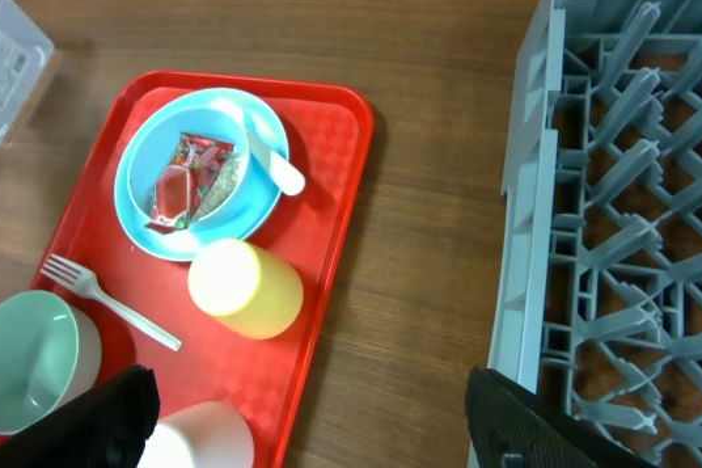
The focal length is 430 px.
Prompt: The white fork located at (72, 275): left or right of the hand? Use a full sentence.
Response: Relative to the end effector, the white fork located at (72, 275) falls on the left.

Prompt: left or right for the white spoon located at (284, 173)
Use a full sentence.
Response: The side of the gripper that the white spoon located at (284, 173) is on is the left.

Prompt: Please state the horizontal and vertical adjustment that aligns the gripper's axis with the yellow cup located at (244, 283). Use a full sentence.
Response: To line the gripper up with the yellow cup located at (244, 283) in its own frame, it should move 48 millimeters to the left and 84 millimeters down.

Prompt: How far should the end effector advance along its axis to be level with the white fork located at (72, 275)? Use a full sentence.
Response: Measured along the approach axis, the fingertips are short of the white fork located at (72, 275) by 290 millimeters.

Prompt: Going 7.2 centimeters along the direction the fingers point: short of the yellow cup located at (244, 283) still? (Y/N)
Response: Y

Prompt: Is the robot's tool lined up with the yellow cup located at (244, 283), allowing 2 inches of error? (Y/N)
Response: N

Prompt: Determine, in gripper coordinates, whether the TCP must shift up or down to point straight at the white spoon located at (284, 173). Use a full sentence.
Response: In the gripper's frame, the vertical direction toward the white spoon located at (284, 173) is down.

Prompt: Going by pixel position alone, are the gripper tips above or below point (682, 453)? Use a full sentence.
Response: The gripper tips appear above point (682, 453) in the picture.

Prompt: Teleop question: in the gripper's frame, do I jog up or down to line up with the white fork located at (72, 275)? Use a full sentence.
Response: In gripper coordinates, pointing straight at the white fork located at (72, 275) requires the gripper to move down.

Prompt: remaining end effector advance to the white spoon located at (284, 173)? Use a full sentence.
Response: The axial distance from the jaws to the white spoon located at (284, 173) is 287 millimeters.

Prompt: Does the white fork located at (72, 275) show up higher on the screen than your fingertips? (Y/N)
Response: Y.

